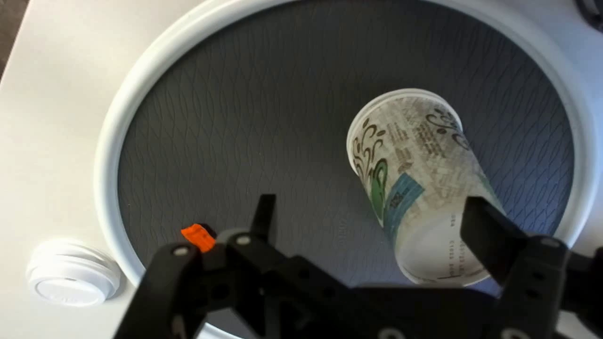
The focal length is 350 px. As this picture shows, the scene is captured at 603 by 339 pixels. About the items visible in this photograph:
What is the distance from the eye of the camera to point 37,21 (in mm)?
252

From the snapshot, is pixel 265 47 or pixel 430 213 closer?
pixel 430 213

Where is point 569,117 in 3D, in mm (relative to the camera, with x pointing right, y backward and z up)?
(210, -274, 43)

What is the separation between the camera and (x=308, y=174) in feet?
1.001

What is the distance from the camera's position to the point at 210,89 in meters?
0.261

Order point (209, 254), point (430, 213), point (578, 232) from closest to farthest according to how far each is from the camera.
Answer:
point (209, 254) → point (430, 213) → point (578, 232)

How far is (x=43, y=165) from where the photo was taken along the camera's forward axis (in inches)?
12.59

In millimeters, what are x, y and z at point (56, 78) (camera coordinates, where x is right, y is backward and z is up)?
(-197, -275, 74)

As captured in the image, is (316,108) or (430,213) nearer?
(430,213)

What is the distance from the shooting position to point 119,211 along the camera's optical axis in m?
0.327

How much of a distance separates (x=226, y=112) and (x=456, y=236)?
0.616 feet

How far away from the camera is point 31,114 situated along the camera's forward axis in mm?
292

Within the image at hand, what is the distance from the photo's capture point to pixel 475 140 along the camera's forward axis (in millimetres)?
288

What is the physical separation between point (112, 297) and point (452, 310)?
449 millimetres

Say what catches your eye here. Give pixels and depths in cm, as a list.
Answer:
- paper cup (414, 188): 18.0 cm

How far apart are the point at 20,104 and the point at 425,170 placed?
0.322 meters

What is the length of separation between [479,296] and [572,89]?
0.244 meters

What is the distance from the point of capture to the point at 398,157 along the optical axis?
0.203 m
